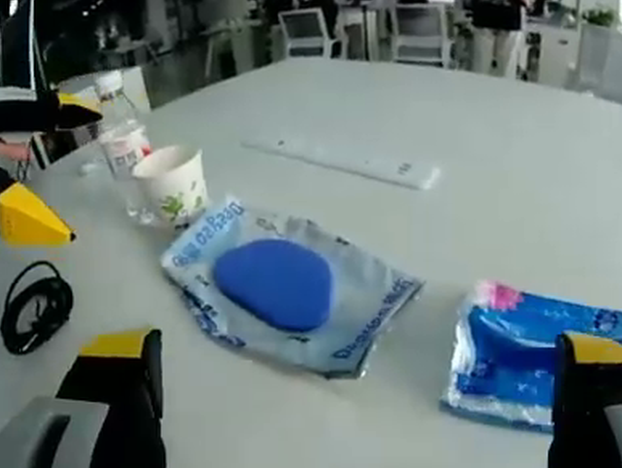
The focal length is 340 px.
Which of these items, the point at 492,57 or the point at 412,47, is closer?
the point at 492,57

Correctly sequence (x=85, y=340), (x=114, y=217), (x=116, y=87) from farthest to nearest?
(x=114, y=217) → (x=116, y=87) → (x=85, y=340)

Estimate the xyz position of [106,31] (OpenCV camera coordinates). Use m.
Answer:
(-3.075, -2.723, 3.598)

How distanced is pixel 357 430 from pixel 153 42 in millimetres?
5421

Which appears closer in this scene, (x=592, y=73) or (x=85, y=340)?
(x=85, y=340)

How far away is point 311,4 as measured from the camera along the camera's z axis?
8.609ft

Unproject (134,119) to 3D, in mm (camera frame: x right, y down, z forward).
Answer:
(-193, -114, 314)

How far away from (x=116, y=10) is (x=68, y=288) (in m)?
5.31

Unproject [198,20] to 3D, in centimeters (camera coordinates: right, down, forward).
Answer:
(-183.1, -315.7, 423.7)

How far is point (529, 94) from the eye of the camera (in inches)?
23.06

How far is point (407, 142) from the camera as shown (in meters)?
0.46

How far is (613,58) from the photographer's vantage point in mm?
995

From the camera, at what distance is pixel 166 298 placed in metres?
0.28

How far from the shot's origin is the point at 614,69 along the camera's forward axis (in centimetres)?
101.0

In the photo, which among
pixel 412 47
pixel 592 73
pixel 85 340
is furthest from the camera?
pixel 412 47

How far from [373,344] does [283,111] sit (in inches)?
20.80

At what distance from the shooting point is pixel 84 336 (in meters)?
0.25

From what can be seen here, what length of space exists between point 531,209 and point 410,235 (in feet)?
0.46

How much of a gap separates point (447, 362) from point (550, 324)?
0.270 ft

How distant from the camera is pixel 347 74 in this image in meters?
0.81

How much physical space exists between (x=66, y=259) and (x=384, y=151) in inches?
17.26

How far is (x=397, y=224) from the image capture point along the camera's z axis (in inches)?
12.57

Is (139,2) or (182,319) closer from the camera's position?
(182,319)
